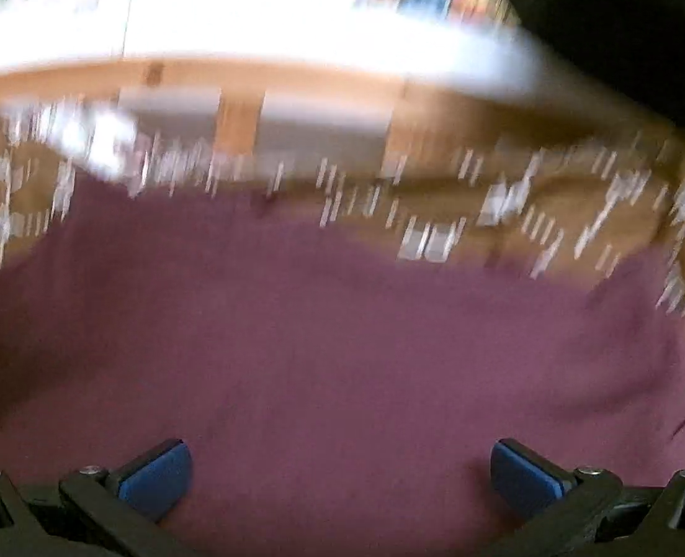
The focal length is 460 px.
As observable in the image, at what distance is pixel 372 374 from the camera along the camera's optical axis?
19.7 cm

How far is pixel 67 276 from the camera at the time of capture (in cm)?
24.4

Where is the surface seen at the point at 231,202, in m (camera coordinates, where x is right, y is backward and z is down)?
(-0.075, -0.308, -0.052)

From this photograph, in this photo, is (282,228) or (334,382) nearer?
(334,382)

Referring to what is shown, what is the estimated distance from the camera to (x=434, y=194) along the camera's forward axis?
322 mm

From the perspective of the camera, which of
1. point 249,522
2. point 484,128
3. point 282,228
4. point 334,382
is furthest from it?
point 484,128

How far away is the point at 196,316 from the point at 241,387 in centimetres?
5.5

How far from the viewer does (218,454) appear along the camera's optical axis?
0.152 metres

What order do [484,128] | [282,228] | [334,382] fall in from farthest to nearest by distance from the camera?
[484,128]
[282,228]
[334,382]

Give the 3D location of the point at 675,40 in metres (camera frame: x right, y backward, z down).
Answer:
(0.207, -0.208, -0.158)

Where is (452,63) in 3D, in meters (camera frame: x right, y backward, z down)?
(0.130, -0.505, -0.261)

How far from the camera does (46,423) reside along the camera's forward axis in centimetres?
15.1

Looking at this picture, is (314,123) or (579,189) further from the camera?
(314,123)

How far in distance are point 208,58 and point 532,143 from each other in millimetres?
365

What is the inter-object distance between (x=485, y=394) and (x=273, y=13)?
1.669 ft

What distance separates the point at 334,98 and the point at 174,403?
38.7cm

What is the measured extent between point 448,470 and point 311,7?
1.738ft

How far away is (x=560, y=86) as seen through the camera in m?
0.501

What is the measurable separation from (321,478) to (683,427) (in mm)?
145

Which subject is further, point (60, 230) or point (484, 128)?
point (484, 128)

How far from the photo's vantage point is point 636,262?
0.207 metres

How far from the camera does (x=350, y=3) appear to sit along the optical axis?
1.604ft

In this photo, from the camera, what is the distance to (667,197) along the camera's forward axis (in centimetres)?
25.3
